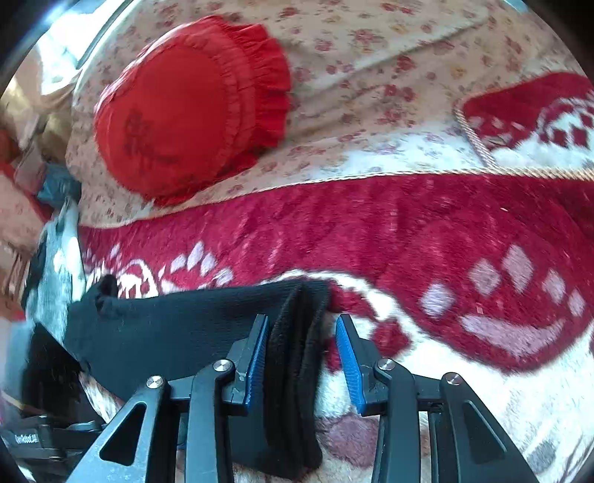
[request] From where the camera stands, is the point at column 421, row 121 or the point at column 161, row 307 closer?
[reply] point at column 161, row 307
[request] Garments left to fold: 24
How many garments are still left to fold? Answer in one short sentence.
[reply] There are 24 garments left to fold.
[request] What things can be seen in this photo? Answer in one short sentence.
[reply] There is a red ruffled cushion, a black cloth, a red-and-white patterned blanket, a floral-print fabric and a gripper with blue-tipped fingers.
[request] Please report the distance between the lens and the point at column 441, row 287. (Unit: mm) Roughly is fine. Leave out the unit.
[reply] 110
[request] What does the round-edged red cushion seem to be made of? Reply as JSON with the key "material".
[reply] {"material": "fabric"}
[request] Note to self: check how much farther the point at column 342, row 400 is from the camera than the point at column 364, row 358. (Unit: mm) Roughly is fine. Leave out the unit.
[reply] 22
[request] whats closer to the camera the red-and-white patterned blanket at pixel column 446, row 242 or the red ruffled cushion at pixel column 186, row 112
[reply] red-and-white patterned blanket
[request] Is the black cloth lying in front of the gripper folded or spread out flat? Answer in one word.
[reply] Folded
